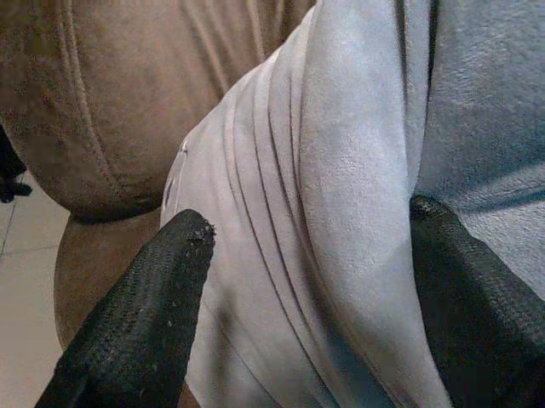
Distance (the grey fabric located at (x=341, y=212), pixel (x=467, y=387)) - 0.043m
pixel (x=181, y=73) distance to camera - 0.338m
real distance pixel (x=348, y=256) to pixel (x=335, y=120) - 0.032m
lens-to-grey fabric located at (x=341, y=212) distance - 0.081m
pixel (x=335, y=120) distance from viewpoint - 0.082m
